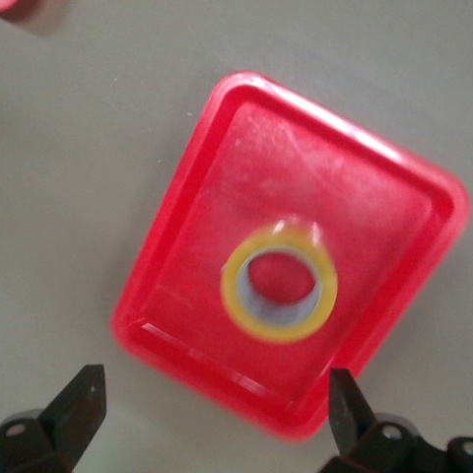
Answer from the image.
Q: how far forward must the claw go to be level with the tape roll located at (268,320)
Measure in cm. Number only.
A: 24.1
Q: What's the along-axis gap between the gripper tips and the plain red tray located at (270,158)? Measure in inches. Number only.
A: 9.4
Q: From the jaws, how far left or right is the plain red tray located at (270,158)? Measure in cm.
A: 3.8 to the right
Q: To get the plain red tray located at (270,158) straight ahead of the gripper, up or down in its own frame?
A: up
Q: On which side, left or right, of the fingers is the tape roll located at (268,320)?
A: right
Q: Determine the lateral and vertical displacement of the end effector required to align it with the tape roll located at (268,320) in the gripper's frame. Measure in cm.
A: 3.7 to the right / 5.7 down
